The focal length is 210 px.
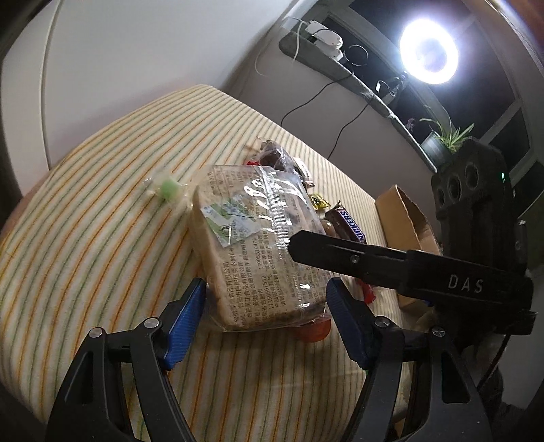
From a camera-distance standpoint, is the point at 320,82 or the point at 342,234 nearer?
the point at 342,234

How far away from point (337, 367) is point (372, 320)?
108mm

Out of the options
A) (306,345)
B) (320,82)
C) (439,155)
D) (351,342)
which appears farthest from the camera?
(439,155)

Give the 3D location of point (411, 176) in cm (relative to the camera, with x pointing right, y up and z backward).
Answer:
(56.9, 19.7, -67.0)

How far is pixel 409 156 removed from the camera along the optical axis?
61.9 centimetres

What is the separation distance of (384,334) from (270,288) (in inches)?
2.49

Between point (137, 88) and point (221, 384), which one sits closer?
point (221, 384)

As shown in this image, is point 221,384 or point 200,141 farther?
point 200,141

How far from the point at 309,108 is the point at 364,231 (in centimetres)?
46.4

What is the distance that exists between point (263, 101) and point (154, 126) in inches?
20.07

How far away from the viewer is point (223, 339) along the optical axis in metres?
0.113

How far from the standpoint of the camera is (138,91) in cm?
18.5

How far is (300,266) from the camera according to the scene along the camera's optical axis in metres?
0.123

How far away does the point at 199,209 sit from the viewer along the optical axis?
120mm

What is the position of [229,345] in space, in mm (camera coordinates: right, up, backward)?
(-24, -74, -113)

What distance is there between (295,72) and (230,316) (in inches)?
26.01

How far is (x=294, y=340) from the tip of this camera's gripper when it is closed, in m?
0.055

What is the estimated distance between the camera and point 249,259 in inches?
4.42

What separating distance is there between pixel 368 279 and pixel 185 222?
12.5 centimetres

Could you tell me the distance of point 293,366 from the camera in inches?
4.93

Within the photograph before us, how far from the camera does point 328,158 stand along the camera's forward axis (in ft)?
2.298

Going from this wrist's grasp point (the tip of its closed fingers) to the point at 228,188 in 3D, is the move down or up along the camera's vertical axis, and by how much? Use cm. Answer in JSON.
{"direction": "up", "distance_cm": 5.9}

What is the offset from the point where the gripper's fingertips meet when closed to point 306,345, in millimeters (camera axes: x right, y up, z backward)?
(30, -57, -10)

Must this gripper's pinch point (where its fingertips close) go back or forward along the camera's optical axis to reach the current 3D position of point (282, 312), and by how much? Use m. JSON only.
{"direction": "back", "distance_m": 0.026}

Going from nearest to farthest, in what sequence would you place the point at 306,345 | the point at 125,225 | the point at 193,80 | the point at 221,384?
the point at 221,384 < the point at 125,225 < the point at 306,345 < the point at 193,80

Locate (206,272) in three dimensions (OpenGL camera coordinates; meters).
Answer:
(-0.034, -0.026, -0.111)

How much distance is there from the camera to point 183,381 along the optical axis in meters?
0.084
